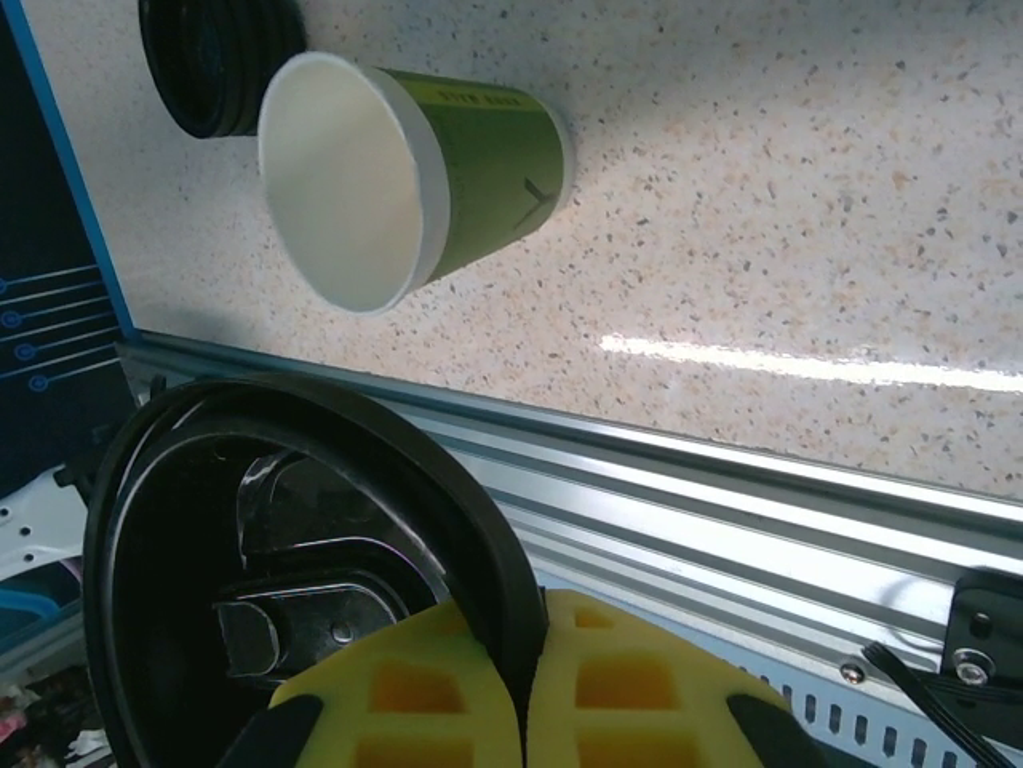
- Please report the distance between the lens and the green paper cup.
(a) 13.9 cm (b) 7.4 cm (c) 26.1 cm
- (c)
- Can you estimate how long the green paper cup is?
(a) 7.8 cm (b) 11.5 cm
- (b)
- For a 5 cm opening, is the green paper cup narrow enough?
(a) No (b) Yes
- (a)
